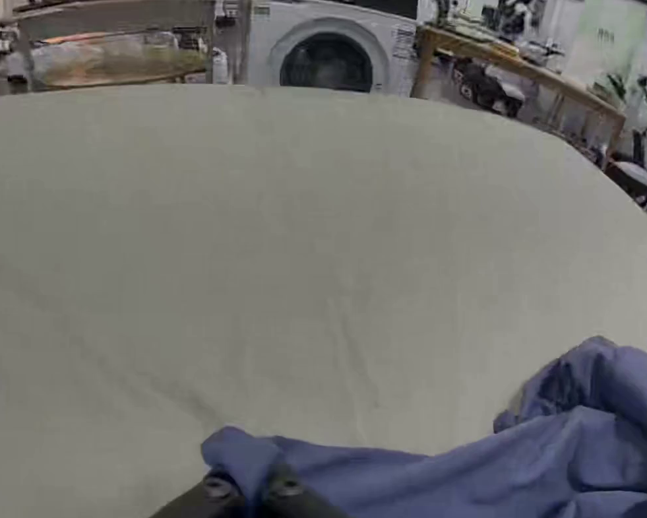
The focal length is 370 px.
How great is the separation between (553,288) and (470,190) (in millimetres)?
195

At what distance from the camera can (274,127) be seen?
1.859 feet

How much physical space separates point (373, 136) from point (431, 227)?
0.843 ft

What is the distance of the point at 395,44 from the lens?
4.083 feet

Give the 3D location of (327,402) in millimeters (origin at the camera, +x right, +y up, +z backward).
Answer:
(5, -94, -236)

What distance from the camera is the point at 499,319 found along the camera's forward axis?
34.0cm

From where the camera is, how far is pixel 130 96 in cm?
61.1

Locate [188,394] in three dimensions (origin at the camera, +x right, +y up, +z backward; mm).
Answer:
(-84, -86, -215)

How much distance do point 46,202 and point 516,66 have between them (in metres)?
1.767

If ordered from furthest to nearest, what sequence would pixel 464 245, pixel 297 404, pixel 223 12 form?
pixel 223 12, pixel 464 245, pixel 297 404

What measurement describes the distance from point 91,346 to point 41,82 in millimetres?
1527

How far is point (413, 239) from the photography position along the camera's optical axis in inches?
15.69

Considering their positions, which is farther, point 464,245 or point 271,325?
point 464,245

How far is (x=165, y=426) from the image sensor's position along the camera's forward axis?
197 mm

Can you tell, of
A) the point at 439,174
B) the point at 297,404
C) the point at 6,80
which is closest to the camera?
the point at 297,404

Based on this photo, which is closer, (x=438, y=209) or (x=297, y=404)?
(x=297, y=404)

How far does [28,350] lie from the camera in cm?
20.0

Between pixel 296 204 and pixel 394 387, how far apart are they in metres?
0.221

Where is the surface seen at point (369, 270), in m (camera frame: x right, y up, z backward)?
(0.042, -0.010, -0.344)

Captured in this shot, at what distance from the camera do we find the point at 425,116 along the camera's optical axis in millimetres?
794

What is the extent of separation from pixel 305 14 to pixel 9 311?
1243 millimetres

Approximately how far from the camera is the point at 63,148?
40.8 cm

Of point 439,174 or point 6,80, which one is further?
point 6,80
